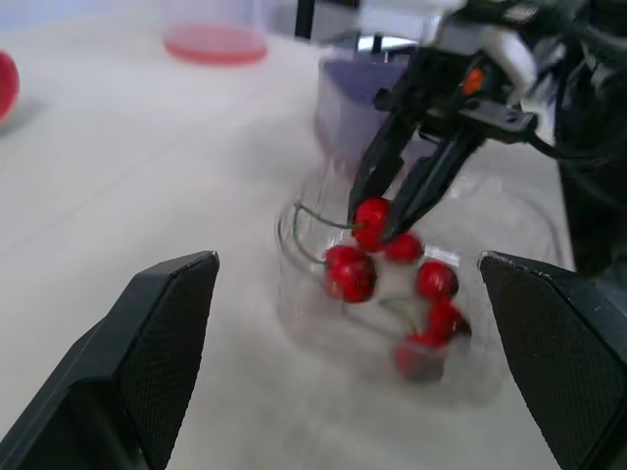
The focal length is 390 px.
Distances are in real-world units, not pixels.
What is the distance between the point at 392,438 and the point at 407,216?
0.381ft

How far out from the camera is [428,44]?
0.197 meters

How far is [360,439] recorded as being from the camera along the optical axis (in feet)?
0.659

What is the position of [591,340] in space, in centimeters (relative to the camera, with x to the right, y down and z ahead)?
(4.4, 1.6, 6.2)

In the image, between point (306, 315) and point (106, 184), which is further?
point (106, 184)

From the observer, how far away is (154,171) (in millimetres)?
356

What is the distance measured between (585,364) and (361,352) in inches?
7.24

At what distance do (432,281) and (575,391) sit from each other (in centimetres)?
21.0

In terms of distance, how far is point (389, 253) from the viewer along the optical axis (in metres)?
0.301

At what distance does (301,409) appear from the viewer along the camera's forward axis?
0.208m

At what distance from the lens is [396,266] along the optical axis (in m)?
0.302

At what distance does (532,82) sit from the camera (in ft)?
0.618

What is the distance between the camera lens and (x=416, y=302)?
27.8cm

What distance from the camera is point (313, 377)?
0.732ft

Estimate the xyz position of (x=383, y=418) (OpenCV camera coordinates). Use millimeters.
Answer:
(36, 98, 211)

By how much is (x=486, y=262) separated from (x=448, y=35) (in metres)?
0.140

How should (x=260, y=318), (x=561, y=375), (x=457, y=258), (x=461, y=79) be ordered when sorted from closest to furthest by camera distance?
(x=561, y=375)
(x=461, y=79)
(x=260, y=318)
(x=457, y=258)

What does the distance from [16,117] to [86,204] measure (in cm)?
18.5

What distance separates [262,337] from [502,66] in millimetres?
196

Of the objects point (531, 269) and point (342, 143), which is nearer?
point (531, 269)

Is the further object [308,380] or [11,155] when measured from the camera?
[11,155]

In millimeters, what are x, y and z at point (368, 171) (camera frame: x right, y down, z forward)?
(30, -39, 228)

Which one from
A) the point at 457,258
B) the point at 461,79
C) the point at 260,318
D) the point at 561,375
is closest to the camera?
the point at 561,375
